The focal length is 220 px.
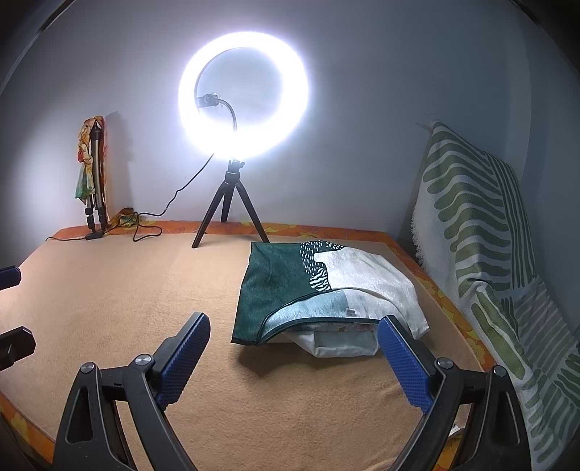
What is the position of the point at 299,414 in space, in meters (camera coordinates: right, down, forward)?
(0.005, 0.154, 0.168)

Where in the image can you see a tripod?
(226, 202)

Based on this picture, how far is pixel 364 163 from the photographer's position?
55.2 cm

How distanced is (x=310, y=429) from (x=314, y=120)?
0.59 metres

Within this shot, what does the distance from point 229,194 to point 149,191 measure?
0.828ft

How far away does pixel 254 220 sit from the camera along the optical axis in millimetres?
477

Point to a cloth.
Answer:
(86, 182)

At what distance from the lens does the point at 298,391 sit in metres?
0.19

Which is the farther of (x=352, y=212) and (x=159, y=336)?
(x=352, y=212)

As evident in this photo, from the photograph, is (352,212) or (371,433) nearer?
(371,433)

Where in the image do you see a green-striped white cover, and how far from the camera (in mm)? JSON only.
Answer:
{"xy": [482, 236], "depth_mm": 401}

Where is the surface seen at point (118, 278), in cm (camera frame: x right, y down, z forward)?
(-31.1, 4.9, 30.6)

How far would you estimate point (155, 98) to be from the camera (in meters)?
0.39

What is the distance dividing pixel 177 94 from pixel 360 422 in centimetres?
69.4

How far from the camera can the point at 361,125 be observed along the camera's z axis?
50.0cm

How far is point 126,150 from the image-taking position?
44.0 cm

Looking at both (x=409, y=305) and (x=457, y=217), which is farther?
(x=457, y=217)

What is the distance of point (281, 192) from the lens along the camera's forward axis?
57.6 centimetres

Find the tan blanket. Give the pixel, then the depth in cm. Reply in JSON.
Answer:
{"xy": [120, 297], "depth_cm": 26.4}

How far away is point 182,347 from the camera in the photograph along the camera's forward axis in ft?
0.23

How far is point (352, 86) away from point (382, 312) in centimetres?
53.2
